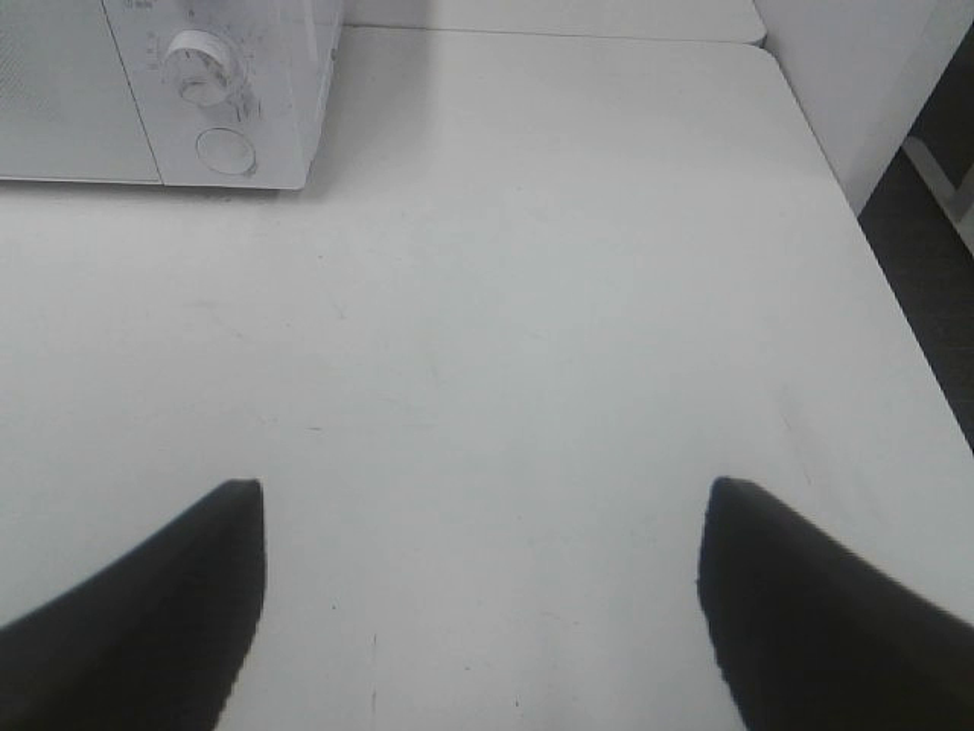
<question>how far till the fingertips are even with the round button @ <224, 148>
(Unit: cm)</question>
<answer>approximately 39.3 cm</answer>
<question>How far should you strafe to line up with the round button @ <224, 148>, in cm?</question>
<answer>left: 15.6 cm</answer>
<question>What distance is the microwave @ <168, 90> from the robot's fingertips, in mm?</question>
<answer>approximately 416 mm</answer>
